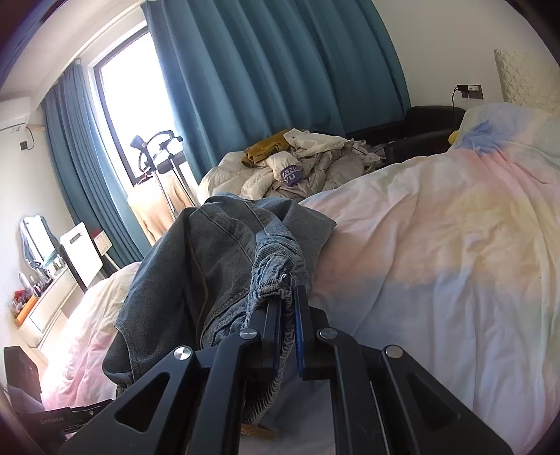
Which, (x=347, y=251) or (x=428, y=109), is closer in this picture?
(x=347, y=251)

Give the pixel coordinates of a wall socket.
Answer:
(469,92)

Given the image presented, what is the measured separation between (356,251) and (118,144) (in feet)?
6.397

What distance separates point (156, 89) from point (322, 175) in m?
1.440

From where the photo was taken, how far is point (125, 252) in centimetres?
147.2

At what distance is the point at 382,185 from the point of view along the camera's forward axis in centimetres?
46.0

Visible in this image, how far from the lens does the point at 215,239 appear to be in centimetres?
29.0

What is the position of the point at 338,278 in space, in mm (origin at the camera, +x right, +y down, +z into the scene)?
(80, 63, 309)

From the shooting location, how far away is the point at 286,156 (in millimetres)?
927

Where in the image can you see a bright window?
[139, 105]

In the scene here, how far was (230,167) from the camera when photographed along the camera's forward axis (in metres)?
1.140

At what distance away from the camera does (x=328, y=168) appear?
96.2cm

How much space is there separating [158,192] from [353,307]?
1.333 meters

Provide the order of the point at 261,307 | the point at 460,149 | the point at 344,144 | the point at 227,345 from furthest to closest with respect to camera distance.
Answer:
the point at 344,144
the point at 460,149
the point at 261,307
the point at 227,345

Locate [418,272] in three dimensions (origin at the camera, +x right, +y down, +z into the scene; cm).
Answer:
(19.2, 5.2, 26.3)

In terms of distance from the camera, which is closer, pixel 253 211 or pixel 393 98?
pixel 253 211

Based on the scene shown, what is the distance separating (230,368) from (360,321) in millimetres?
213

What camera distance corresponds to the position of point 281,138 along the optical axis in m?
1.041

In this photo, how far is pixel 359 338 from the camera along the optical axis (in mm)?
215

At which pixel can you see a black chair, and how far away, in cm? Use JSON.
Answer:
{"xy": [427, 126], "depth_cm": 109.0}

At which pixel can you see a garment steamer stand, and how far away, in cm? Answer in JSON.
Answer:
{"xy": [149, 162], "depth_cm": 100.1}
